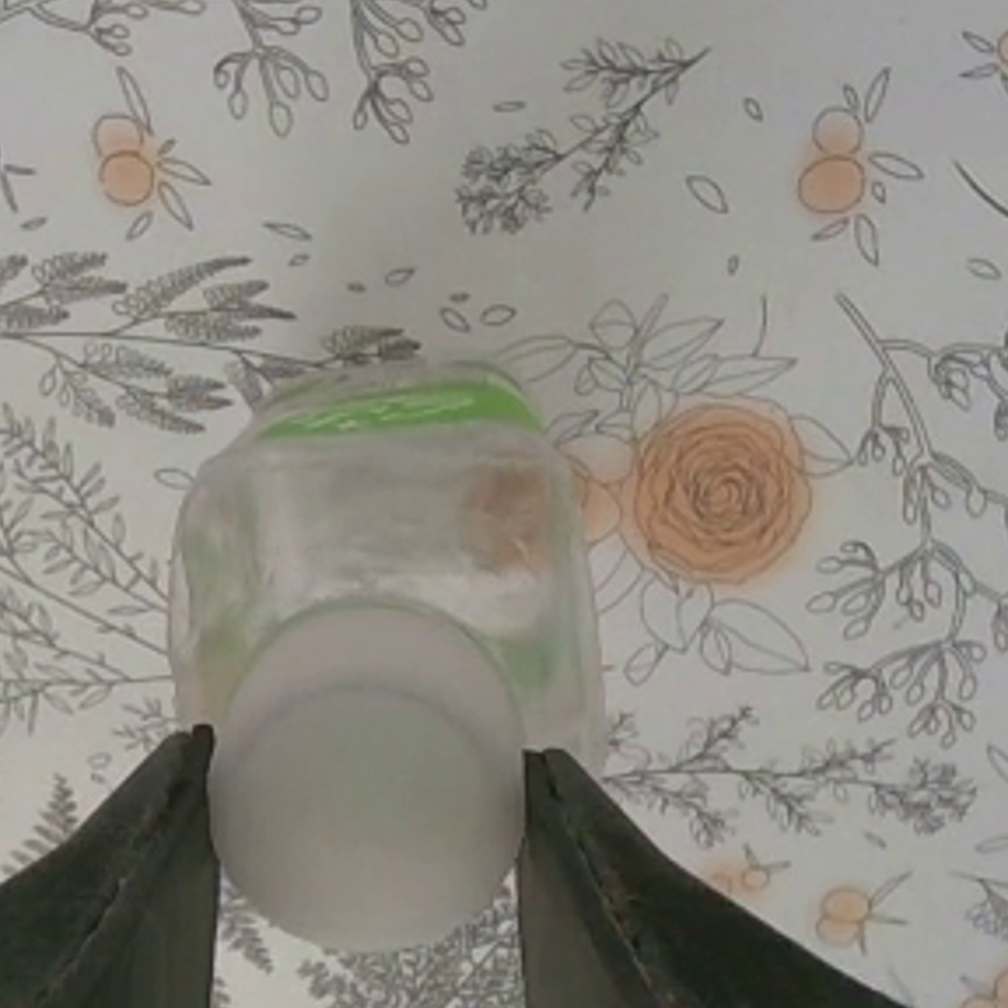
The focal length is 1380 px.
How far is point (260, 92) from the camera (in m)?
0.269
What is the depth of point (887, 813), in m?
0.311
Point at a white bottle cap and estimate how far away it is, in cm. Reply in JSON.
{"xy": [369, 736], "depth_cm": 13.8}
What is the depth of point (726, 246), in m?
0.275
